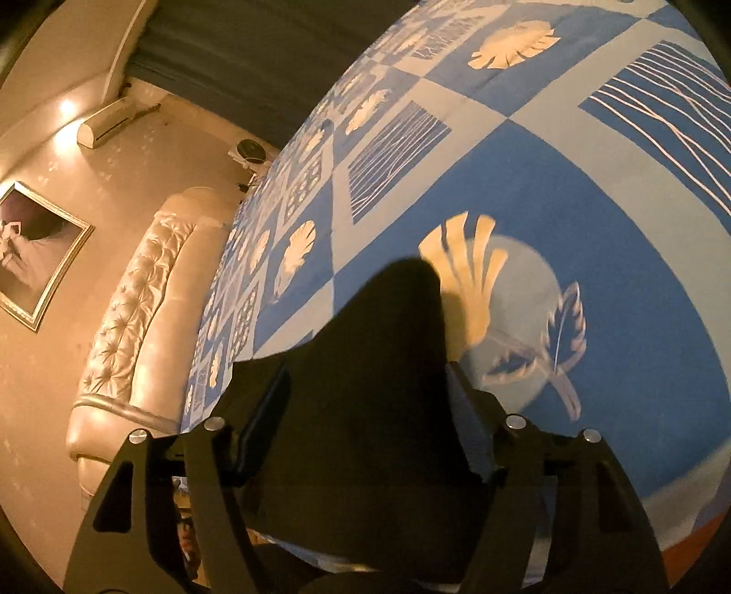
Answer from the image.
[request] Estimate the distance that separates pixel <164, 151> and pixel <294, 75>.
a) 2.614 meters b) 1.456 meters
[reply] b
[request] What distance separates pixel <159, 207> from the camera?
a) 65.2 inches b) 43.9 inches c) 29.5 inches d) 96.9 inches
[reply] a
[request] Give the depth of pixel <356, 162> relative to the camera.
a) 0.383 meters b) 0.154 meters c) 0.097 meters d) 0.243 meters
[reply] a
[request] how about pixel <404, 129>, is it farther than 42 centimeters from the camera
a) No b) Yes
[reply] a
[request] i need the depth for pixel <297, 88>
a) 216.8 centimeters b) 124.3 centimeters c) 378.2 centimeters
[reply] a
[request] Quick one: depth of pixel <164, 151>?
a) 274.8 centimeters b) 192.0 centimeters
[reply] b
